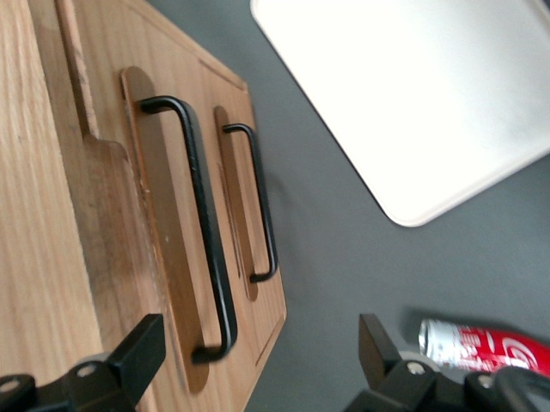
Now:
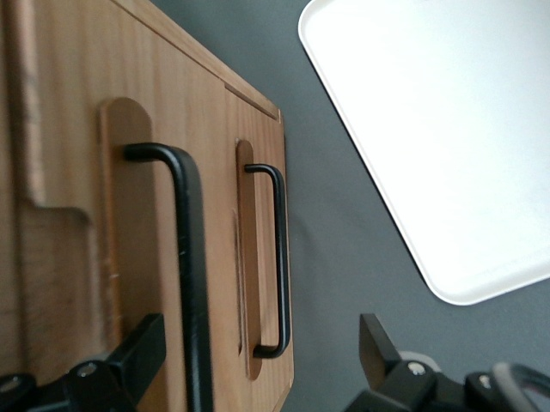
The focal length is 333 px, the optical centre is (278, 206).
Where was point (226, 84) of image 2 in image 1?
[199, 59]
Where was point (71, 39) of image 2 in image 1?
[96, 25]
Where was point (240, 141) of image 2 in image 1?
[216, 106]
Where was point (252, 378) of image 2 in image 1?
[251, 299]
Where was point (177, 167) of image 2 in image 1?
[182, 111]
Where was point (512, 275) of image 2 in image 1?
[451, 196]
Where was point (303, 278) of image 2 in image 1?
[284, 226]
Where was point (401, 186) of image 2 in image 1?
[355, 135]
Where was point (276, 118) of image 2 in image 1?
[242, 89]
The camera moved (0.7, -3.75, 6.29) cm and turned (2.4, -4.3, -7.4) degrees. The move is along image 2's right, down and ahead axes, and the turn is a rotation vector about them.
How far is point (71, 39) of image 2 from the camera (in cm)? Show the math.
In image 1: (96, 25)
Lens distortion: small
With the camera's turn undone = (96, 25) rotated by (-2.4, 4.3, 7.4) degrees = (153, 29)
Shift in x = 153 - 71 = 82 px
Pixels from centre = 153 - 278 = -125 px
Depth = (focal length · move right - pixels from centre · move ahead) / shift = (333 · 0.7 - (-125) · 6.29) / 82 = (233.1 - (-786.25)) / 82 = 1019.35 / 82 = 12.4 cm
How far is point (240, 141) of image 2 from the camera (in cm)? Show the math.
In image 1: (216, 106)
Lens distortion: small
With the camera's turn undone = (216, 106) rotated by (-2.4, 4.3, 7.4) degrees = (254, 116)
Shift in y = 116 - 141 = -25 px
Pixels from centre = 116 - 206 = -90 px
Depth = (focal length · move down - pixels from centre · move ahead) / shift = (333 · (-3.75) - (-90) · 6.29) / (-25) = (-1248.75 - (-566.1)) / (-25) = -682.65 / (-25) = 27.3 cm
